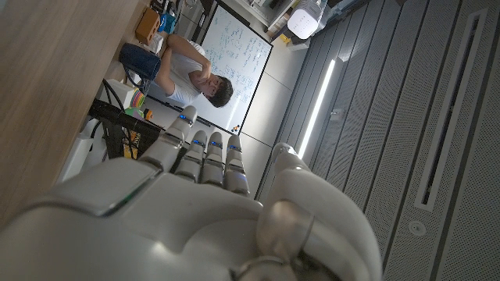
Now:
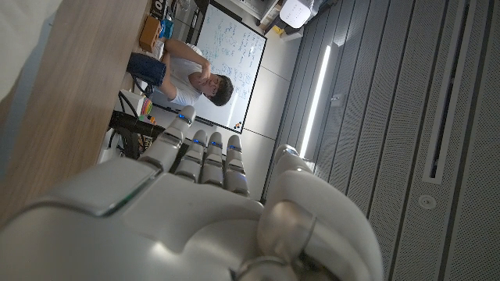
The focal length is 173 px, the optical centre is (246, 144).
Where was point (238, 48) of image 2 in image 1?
[243, 52]
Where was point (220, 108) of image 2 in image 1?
[218, 109]
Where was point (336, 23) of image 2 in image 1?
[342, 38]
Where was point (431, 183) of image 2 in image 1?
[423, 210]
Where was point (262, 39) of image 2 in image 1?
[268, 46]
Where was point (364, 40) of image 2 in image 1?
[368, 58]
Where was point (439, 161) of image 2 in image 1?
[432, 187]
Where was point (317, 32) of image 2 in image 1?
[323, 45]
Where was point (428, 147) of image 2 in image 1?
[422, 172]
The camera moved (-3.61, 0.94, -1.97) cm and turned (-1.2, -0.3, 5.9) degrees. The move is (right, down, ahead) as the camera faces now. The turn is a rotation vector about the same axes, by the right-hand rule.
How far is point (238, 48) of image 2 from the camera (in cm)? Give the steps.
Same point in image 1: (243, 52)
Lens distortion: small, but non-square pixels can throw off triangulation
Depth by eye ≈ 211.8 cm
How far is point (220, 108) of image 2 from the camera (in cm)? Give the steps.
Same point in image 1: (218, 109)
Lens distortion: small
With the camera's turn undone = (218, 109) rotated by (1.2, 0.3, -5.9) degrees = (215, 108)
Parallax in x = 215 − 220 = -5 px, too small to triangulate
Depth by eye ≈ 207.8 cm
